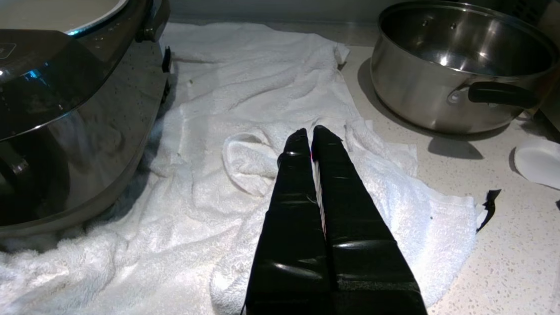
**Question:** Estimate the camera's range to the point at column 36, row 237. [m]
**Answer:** about 0.318 m

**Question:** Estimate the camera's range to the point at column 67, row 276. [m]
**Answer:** about 0.296 m

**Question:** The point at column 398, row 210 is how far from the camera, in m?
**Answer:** about 0.335 m

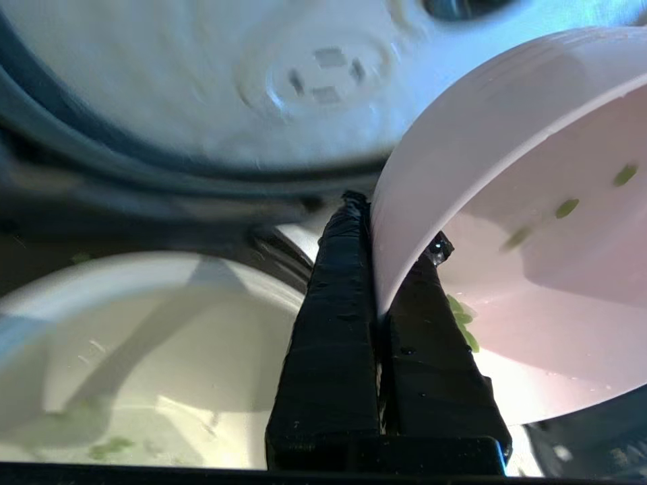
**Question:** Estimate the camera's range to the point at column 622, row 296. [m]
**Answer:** about 0.159 m

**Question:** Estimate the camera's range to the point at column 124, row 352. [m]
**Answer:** about 0.219 m

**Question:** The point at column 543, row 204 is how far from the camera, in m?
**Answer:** about 0.153 m

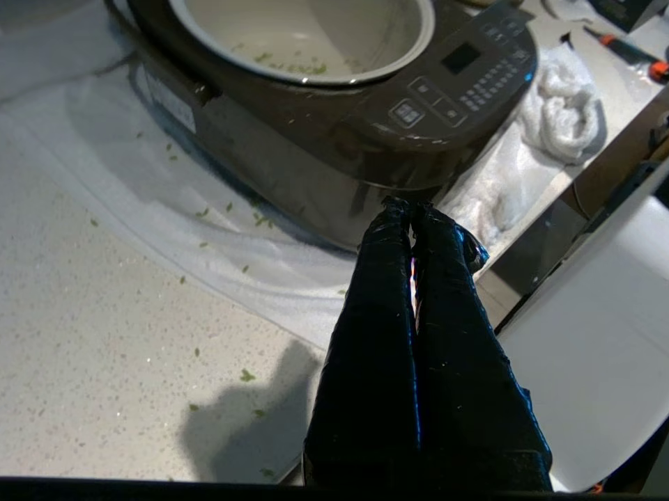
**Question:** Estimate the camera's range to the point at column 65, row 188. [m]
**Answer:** about 0.474 m

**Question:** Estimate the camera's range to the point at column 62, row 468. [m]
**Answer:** about 0.343 m

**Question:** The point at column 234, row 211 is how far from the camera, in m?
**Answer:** about 0.486 m

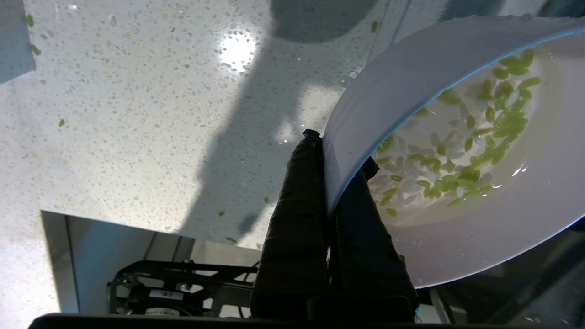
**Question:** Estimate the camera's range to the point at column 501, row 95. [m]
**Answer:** about 0.133 m

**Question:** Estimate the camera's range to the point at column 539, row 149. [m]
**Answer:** about 0.141 m

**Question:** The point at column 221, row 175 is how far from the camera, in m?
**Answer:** about 0.334 m

